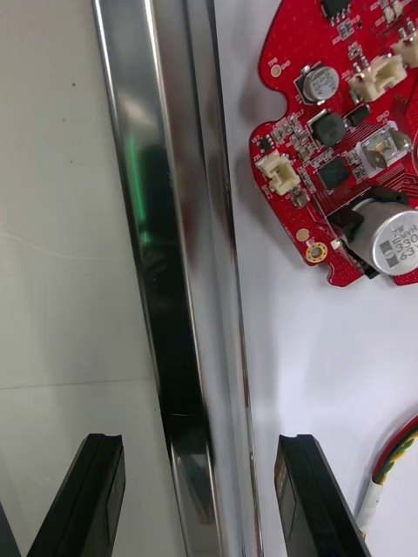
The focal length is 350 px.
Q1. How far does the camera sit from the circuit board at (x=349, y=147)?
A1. 0.083 m

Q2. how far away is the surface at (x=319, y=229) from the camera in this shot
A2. 0.091 m

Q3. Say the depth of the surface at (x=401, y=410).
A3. 0.118 m

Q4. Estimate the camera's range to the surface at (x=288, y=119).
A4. 0.079 m

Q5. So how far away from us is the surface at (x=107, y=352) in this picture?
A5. 0.116 m

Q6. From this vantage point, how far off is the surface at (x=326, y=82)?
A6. 0.071 m

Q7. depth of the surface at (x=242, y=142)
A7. 0.092 m

